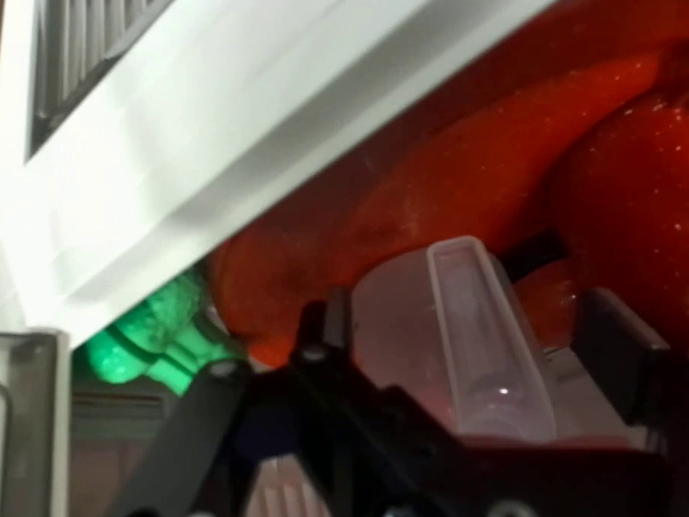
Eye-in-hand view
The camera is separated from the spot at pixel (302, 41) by 10.7 centimetres.
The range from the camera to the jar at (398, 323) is 19.4 centimetres.
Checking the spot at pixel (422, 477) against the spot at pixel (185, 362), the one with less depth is the spot at pixel (422, 477).
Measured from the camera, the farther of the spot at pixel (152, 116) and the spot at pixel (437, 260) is the spot at pixel (437, 260).
